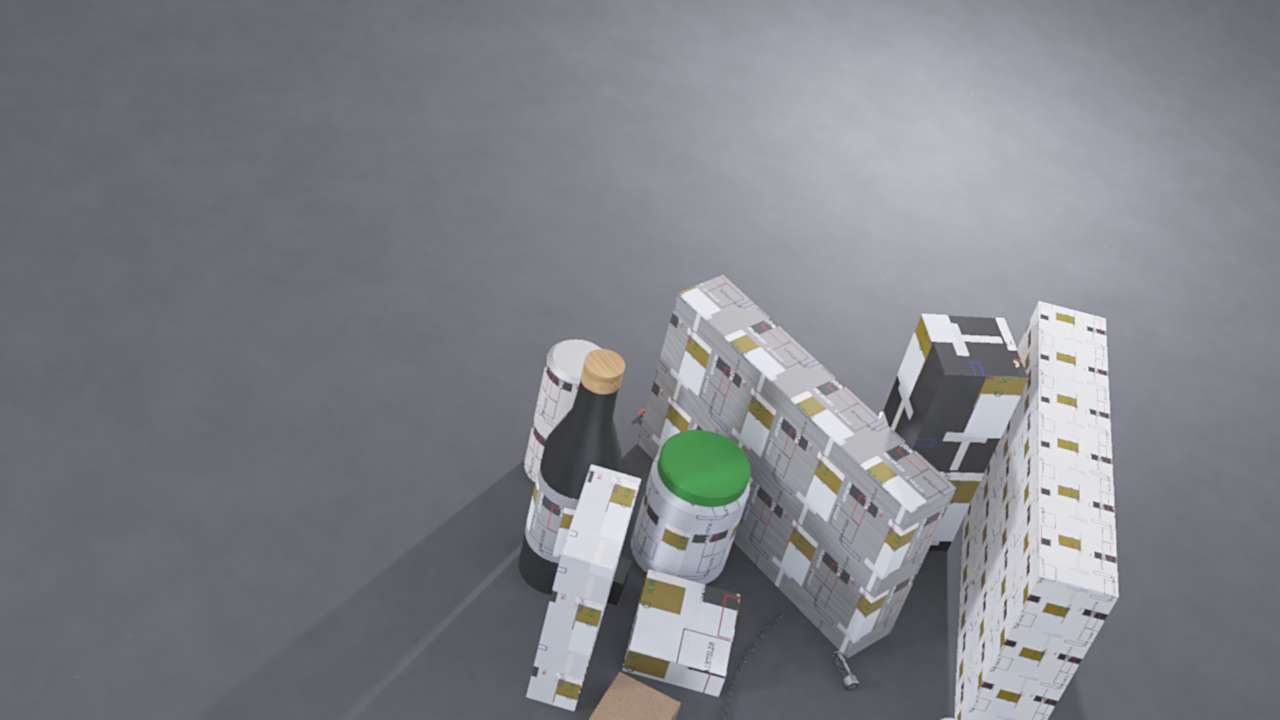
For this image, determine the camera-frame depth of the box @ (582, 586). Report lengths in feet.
4.1 ft.

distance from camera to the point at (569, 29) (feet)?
6.7 ft.

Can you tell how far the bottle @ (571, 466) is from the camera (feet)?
4.4 ft.

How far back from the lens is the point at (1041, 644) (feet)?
4.3 ft.

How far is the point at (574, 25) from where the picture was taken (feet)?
6.7 ft.

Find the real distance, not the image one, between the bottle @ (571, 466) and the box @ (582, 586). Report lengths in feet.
0.4 ft.

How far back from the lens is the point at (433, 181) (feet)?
5.9 ft.

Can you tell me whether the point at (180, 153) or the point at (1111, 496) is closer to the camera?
The point at (1111, 496).

